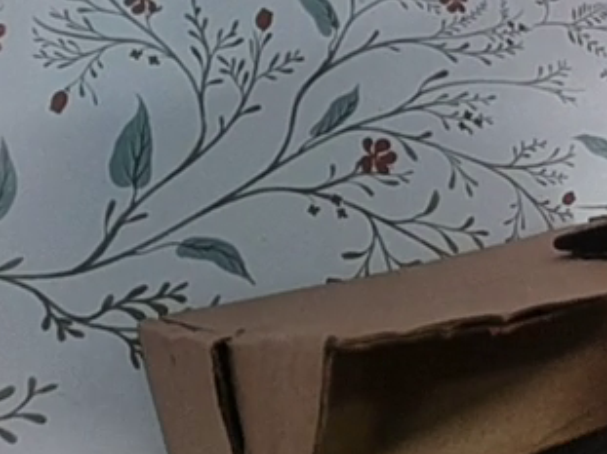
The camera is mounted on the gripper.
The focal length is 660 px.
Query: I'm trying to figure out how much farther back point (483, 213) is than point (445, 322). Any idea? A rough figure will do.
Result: 16 cm
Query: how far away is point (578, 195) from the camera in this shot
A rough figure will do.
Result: 27 cm
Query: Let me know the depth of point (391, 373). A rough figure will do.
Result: 12 cm
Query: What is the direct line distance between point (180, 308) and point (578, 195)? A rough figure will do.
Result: 18 cm
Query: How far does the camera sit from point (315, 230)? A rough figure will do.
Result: 23 cm
